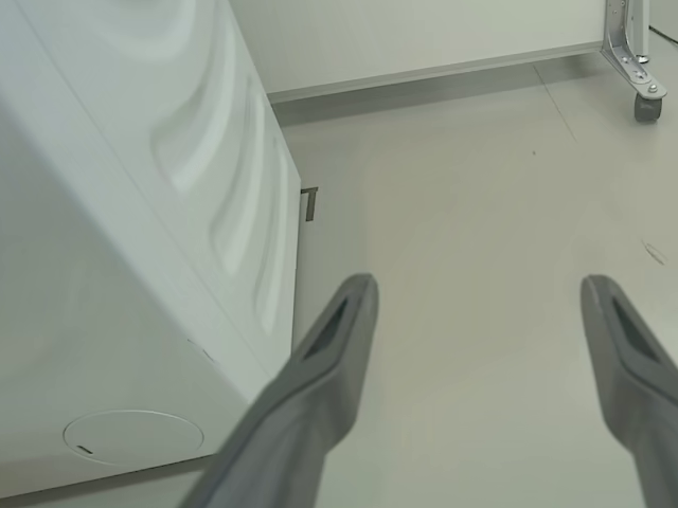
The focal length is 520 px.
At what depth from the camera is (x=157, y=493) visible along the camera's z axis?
0.557 m

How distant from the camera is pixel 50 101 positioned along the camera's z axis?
31.1 cm

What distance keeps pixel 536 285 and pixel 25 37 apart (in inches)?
20.80

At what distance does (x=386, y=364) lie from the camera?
59.3 centimetres

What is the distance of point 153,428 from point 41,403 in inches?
3.36

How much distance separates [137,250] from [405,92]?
779 mm

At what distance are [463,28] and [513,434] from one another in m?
0.667

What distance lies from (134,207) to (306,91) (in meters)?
0.629

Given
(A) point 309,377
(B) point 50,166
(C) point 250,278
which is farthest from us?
(C) point 250,278

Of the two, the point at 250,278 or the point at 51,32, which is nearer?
the point at 51,32

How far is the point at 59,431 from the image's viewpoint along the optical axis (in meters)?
0.480

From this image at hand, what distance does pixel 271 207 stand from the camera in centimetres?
66.5

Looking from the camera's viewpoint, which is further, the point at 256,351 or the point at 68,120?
the point at 256,351

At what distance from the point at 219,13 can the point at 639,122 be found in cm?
64.5

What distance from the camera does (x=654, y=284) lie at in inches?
22.38

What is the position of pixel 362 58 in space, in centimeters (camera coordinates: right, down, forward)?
(4.0, -32.8, 89.5)

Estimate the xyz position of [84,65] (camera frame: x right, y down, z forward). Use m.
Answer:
(-0.148, -0.112, 0.349)

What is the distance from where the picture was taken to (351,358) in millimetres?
90

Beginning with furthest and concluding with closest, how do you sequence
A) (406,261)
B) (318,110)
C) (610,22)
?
(318,110), (610,22), (406,261)

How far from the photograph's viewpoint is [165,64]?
468 millimetres

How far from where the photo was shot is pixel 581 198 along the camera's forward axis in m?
0.702

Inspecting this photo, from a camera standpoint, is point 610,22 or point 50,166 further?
point 610,22

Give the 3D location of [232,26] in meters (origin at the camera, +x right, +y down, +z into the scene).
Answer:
(-0.126, -0.277, 0.685)
